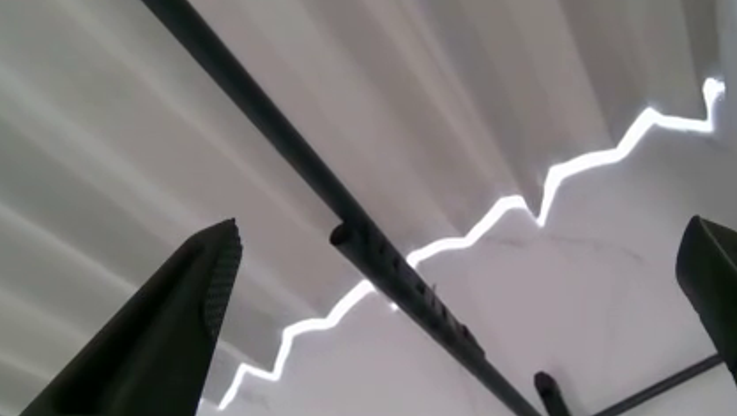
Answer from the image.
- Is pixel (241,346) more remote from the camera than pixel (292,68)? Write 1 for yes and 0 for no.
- 1
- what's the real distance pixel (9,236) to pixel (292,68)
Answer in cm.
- Just about 61 cm.
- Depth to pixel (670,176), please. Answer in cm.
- Roughly 122 cm from the viewpoint.
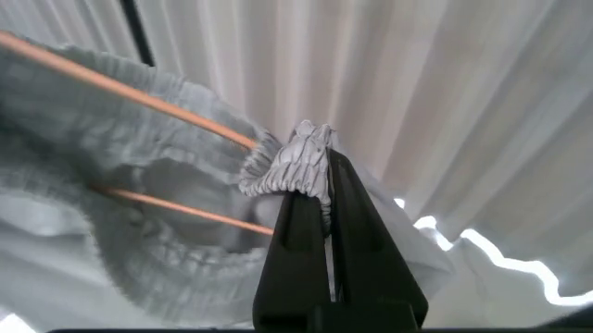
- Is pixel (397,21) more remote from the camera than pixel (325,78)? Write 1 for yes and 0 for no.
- 0
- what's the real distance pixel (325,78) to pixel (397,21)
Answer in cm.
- Just about 32 cm.
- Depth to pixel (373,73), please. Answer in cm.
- Roughly 99 cm from the viewpoint.
